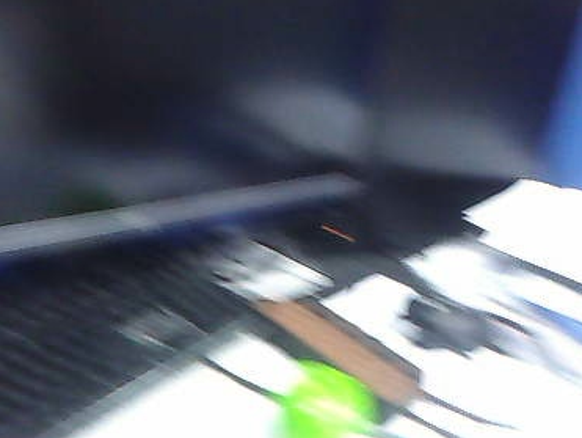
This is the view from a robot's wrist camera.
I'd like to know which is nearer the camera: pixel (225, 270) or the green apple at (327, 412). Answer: The green apple at (327, 412)
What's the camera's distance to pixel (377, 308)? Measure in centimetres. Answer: 88.5 centimetres
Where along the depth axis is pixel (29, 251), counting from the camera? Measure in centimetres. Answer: 60.8 centimetres
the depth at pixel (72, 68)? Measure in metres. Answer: 0.564 metres
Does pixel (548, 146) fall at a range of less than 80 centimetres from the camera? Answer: No
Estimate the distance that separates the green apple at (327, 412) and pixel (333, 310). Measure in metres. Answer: 0.275 metres
